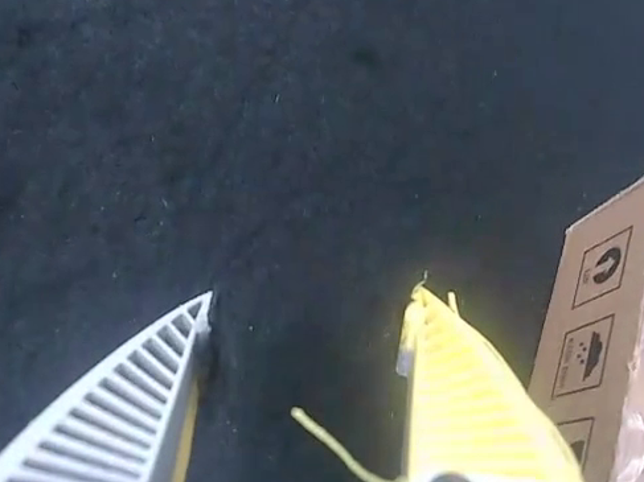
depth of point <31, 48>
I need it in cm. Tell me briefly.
Maybe 21.0 centimeters.
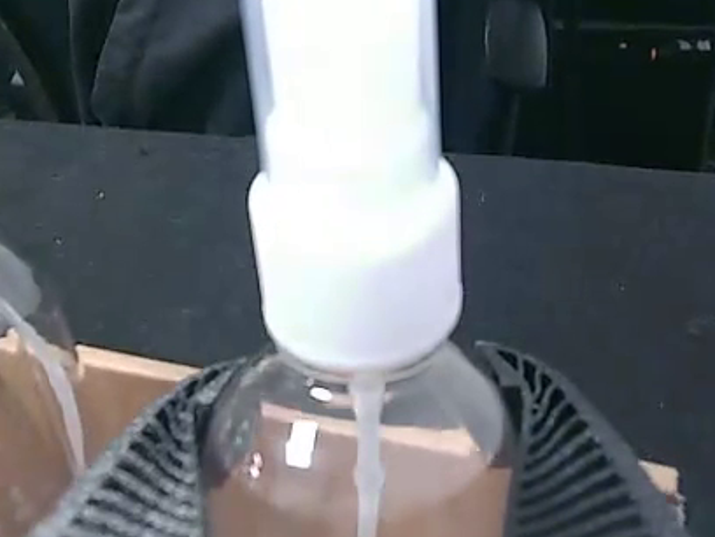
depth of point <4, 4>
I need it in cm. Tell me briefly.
Maybe 62.2 centimeters.
